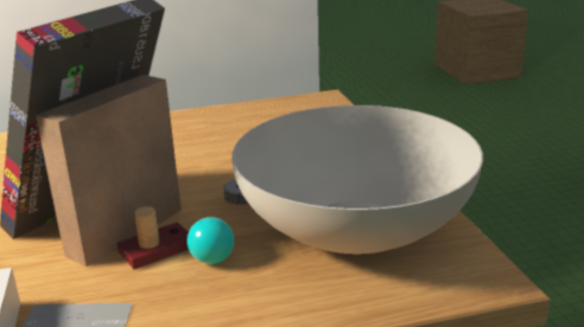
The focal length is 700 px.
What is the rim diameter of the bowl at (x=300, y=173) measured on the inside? 228 millimeters
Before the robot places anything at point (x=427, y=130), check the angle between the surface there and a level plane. 76°
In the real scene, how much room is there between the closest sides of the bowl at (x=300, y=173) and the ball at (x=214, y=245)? 28 millimeters
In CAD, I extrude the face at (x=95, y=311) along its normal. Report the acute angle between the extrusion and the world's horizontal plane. 90°
